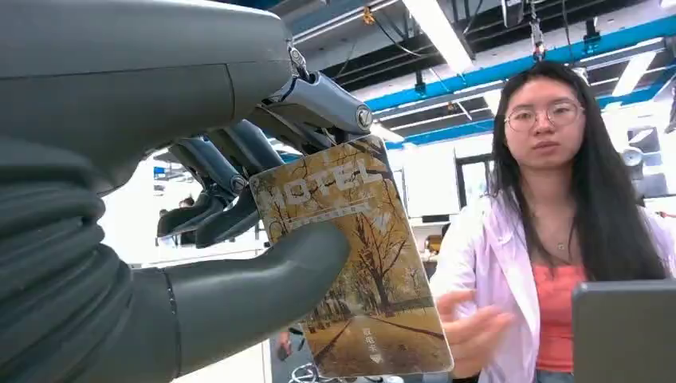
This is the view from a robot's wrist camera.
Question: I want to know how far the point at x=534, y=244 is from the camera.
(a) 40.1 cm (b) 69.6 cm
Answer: b

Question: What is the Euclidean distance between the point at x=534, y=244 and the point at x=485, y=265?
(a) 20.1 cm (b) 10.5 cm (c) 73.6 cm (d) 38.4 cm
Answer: b

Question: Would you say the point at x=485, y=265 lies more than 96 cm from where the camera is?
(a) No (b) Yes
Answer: a

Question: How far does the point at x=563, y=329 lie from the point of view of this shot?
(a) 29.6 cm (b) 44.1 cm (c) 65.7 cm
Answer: c

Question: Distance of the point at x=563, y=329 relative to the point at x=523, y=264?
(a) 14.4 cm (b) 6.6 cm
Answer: a

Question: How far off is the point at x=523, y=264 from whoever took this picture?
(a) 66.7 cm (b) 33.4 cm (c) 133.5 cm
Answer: a

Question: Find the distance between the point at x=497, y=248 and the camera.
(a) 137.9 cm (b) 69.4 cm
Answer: b

